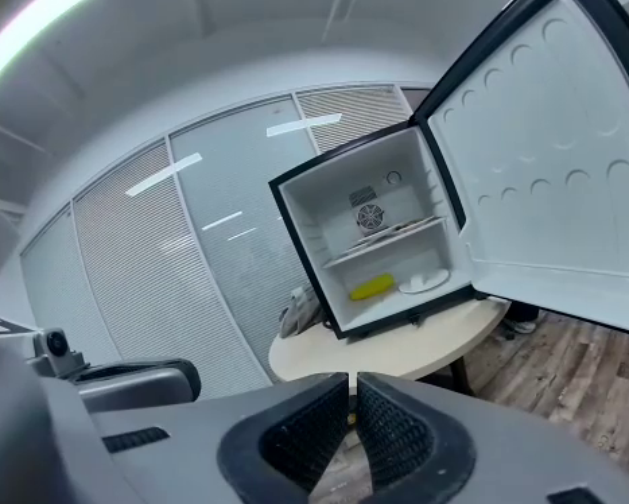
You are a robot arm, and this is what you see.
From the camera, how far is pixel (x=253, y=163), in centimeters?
157.6 centimeters
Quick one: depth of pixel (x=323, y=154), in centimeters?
48.4 centimeters
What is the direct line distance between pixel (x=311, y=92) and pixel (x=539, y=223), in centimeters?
211.9 centimeters
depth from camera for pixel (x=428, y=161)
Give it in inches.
16.7 inches
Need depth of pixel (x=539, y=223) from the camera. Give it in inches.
7.7 inches
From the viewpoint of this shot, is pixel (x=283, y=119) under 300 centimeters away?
Yes
